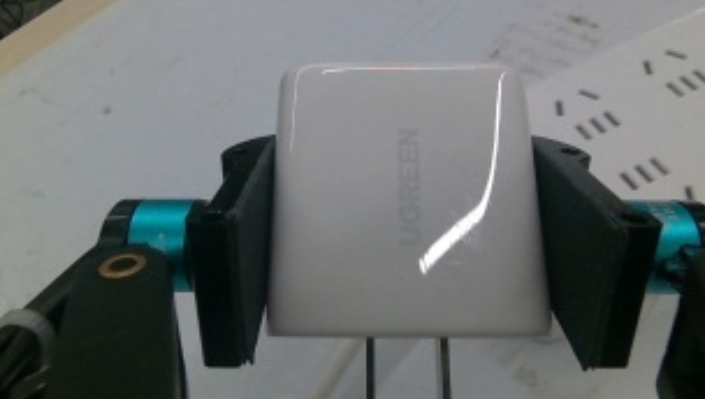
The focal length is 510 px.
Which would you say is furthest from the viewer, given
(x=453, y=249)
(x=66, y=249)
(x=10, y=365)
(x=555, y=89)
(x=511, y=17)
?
(x=511, y=17)

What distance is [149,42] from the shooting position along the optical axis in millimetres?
314

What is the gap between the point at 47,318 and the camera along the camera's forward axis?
0.07m

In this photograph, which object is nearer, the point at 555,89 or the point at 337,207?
the point at 337,207

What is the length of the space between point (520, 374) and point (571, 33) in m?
0.17

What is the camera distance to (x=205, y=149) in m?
0.26

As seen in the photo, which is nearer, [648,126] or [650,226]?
[650,226]

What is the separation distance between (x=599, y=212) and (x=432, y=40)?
0.720 feet

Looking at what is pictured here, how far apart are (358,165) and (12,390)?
5.8 centimetres

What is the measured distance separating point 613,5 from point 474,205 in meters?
0.23

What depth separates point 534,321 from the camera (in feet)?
0.28

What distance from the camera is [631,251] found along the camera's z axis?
66 millimetres

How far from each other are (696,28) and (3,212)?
0.34 meters

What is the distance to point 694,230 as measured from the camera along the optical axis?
0.07 metres

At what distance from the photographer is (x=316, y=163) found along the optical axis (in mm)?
91

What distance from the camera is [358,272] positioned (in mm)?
87

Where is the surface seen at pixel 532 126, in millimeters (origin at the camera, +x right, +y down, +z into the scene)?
(71, -29, 196)

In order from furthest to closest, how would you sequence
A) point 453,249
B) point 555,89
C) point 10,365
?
point 555,89 > point 453,249 > point 10,365

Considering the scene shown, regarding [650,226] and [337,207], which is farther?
[337,207]

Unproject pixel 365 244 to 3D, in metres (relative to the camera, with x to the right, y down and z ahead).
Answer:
(0.002, 0.008, 0.087)

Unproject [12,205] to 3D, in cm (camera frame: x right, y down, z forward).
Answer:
(-17.9, 0.3, 26.5)

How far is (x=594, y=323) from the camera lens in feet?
0.24

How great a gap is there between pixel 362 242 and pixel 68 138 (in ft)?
0.85
